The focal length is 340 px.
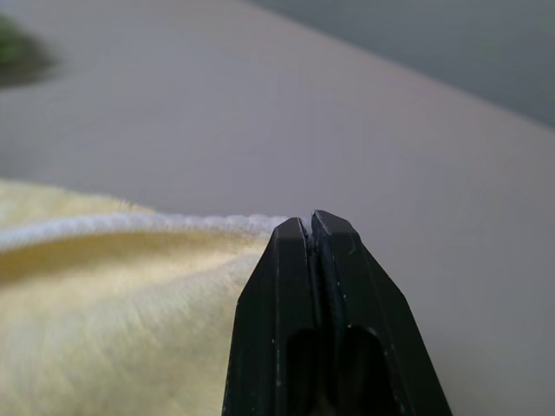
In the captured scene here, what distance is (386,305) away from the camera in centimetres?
6.4

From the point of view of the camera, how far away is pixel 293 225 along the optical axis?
3.49 inches

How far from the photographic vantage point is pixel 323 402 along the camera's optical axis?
2.53 inches

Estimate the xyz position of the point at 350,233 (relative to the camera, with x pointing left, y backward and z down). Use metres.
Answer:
(-0.018, -0.079, 0.006)

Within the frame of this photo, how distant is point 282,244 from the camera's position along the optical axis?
77 mm

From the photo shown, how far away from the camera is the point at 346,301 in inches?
2.45

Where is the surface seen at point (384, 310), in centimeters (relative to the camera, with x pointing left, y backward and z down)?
(-2.0, -6.3, 1.9)

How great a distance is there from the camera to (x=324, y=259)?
7.5 cm

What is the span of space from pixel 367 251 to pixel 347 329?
0.070 ft

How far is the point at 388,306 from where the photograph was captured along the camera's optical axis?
64 mm

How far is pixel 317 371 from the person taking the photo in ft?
0.206

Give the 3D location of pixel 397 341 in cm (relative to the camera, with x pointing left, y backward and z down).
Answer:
(-2.1, -5.9, 2.3)

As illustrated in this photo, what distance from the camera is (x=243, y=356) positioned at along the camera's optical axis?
0.057 m
